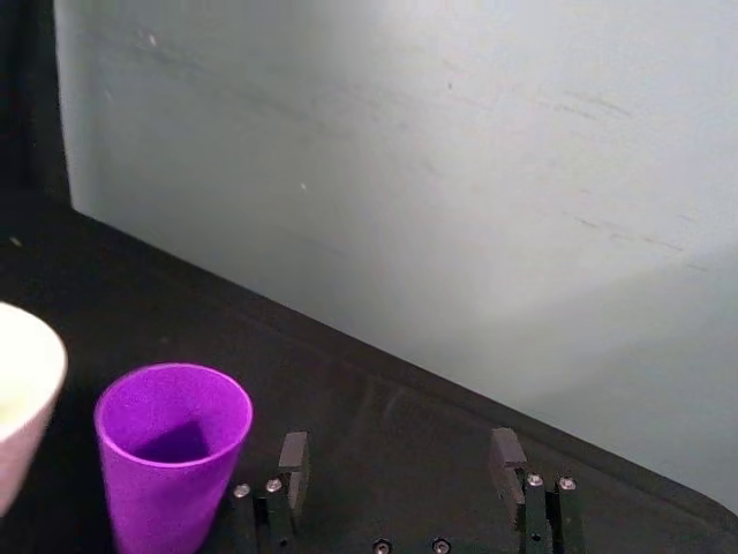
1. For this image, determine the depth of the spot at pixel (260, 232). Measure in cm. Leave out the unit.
80.0
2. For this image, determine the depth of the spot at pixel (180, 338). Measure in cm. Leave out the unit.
38.8
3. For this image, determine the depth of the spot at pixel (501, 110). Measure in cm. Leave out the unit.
61.7
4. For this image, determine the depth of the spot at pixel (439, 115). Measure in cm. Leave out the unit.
64.4
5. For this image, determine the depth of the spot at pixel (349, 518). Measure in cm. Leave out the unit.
28.8
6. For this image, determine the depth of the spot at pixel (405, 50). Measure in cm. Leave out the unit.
63.1
